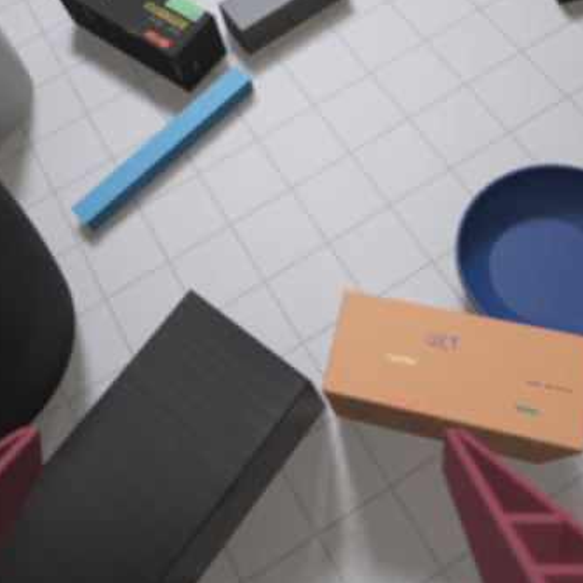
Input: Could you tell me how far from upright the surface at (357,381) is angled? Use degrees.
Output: 90°
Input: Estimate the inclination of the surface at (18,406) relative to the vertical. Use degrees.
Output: 12°
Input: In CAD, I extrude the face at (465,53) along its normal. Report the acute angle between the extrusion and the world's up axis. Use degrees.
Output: 0°
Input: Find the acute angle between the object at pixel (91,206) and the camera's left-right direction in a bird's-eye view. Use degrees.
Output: 44°
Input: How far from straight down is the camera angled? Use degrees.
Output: 20°
